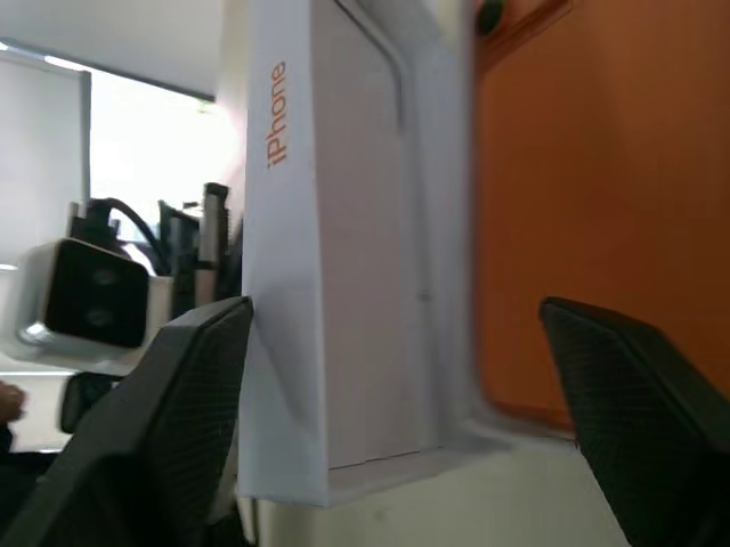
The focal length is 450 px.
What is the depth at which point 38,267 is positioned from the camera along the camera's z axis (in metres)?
0.167

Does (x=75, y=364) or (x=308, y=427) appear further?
(x=75, y=364)

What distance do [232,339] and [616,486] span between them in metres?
0.068

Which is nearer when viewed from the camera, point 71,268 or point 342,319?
point 342,319

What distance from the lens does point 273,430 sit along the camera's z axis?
96 mm

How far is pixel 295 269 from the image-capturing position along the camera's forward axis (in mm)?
100

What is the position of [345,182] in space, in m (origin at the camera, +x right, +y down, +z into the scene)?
(-0.004, -0.023, 0.114)

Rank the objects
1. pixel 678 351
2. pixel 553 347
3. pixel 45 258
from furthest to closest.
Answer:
pixel 45 258, pixel 553 347, pixel 678 351

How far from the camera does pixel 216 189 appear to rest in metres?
0.216

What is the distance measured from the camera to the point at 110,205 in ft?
0.700

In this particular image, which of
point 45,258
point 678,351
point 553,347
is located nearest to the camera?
point 678,351

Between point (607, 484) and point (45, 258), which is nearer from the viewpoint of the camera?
point (607, 484)

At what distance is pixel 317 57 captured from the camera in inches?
4.72

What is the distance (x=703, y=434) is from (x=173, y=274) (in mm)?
188

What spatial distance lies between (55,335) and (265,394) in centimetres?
10.9

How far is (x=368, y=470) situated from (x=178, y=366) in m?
0.052

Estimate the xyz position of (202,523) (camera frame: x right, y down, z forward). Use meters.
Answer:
(-0.024, 0.039, 0.069)

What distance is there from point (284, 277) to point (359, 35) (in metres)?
0.093

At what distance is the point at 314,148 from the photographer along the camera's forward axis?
0.352ft

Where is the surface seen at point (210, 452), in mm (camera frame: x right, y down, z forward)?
(-24, 29, 72)

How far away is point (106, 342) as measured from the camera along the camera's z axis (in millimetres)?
178

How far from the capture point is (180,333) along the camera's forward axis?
0.232 feet

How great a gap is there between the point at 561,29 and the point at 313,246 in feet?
0.363
